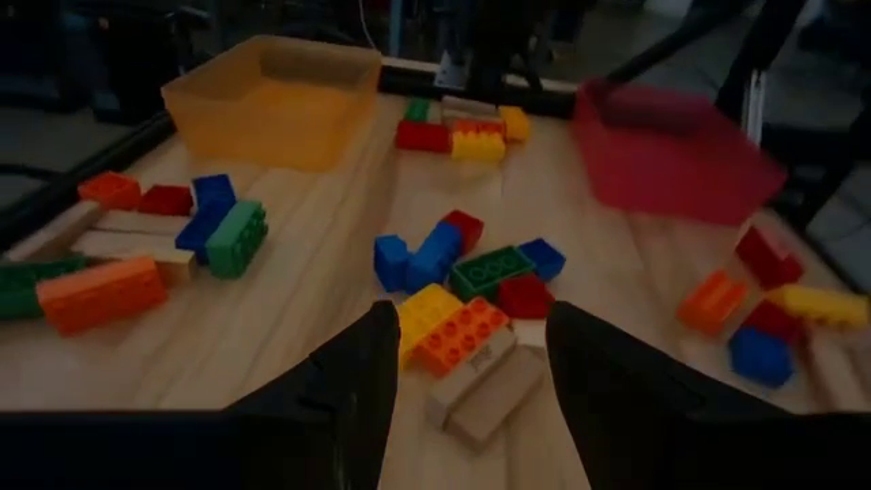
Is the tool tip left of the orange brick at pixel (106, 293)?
No
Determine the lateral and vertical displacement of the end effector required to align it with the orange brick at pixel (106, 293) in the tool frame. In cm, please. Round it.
To center the orange brick at pixel (106, 293) on the tool axis, the gripper moves 23 centimeters to the left and 7 centimeters down.
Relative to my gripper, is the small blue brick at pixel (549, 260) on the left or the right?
I'd say right.
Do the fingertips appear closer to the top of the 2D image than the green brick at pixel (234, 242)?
No.
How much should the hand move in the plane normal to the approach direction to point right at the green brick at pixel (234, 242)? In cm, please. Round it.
In gripper coordinates, pointing the fingers straight at the green brick at pixel (234, 242) calls for a shift of 16 centimeters to the left and 5 centimeters down.
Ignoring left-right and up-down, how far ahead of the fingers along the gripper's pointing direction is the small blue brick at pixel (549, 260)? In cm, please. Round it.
25 centimeters.
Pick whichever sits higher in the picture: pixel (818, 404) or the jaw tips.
The jaw tips are higher in the picture.
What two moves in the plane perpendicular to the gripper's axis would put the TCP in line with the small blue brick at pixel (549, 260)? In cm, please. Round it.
Move 8 centimeters to the right and 8 centimeters down.
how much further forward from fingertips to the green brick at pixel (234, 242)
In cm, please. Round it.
Roughly 22 centimeters ahead of the tips.
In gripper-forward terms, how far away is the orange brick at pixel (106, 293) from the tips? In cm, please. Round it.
Close to 16 centimeters.
